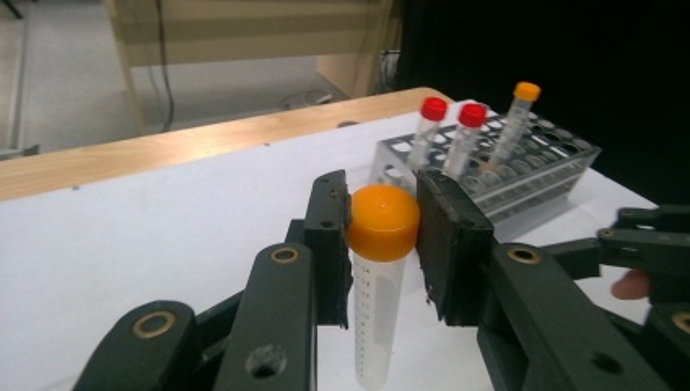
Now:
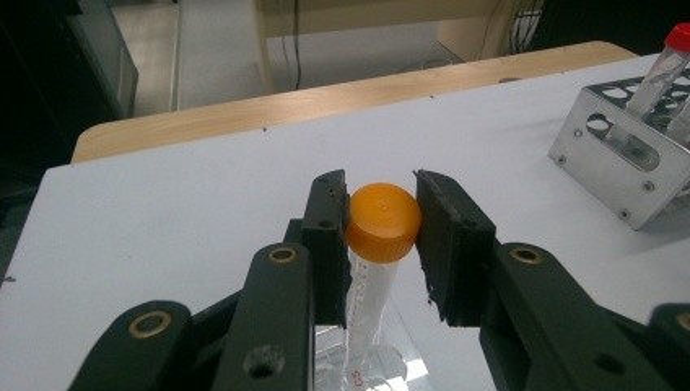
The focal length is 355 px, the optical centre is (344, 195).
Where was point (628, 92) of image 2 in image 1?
[412, 145]
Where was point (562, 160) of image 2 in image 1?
hidden
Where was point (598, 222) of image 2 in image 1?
hidden
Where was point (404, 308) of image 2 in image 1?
hidden
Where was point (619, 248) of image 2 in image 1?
[411, 281]
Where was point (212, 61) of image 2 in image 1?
[68, 88]
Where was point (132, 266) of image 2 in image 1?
out of view
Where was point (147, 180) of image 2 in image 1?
out of view
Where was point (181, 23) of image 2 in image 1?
[26, 42]
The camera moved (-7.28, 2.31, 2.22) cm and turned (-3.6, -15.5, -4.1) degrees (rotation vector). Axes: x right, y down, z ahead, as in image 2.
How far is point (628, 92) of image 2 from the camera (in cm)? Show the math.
Same point in image 1: (412, 145)
Lens distortion: small
With the camera's turn undone = (412, 145) rotated by (3.6, 15.5, 4.1) degrees = (526, 125)
Shift in x = 526 - 628 = -102 px
Pixels from centre = 526 - 344 = 182 px
Depth = (focal length · move right - pixels from centre · move ahead) / shift = (355 · (-7.28) - 182 · 2.22) / (-102) = (-2584.4 - 404.04) / (-102) = -2988.44 / (-102) = 29.3 cm
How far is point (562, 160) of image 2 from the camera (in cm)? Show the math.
Same point in image 1: hidden, so can't triangulate
Depth ≈ 32.8 cm
